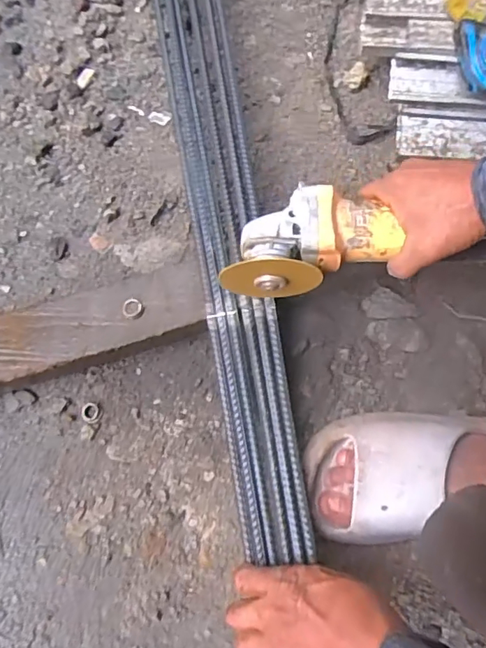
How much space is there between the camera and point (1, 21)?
70.6 centimetres

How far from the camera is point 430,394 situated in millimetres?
558

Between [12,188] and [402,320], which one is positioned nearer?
[402,320]

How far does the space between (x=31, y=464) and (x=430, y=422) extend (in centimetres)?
43.2

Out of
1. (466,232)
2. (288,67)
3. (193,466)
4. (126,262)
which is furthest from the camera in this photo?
(288,67)

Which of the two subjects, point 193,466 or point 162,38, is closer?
point 193,466

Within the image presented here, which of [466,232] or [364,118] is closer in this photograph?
[466,232]

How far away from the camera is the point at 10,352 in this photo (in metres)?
0.524

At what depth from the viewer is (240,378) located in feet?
1.658

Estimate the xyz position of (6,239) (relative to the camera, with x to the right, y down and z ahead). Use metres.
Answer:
(-0.293, -0.105, 0.625)

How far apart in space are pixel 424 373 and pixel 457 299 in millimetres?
95

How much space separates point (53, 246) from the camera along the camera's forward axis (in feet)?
2.036

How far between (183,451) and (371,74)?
1.745ft

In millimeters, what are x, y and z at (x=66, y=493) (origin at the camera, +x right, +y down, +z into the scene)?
(-193, 185, 552)

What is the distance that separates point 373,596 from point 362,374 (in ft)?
0.777

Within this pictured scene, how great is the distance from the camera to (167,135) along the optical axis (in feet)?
2.167

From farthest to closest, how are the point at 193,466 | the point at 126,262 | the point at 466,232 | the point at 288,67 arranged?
the point at 288,67 → the point at 126,262 → the point at 193,466 → the point at 466,232

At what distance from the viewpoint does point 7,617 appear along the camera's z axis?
522 millimetres

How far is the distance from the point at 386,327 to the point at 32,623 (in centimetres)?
48.9

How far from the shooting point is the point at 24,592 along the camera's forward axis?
20.80 inches

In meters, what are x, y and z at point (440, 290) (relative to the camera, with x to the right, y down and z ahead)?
(0.228, -0.038, 0.582)

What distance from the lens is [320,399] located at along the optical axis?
545 mm

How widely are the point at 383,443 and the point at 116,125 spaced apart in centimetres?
51.5
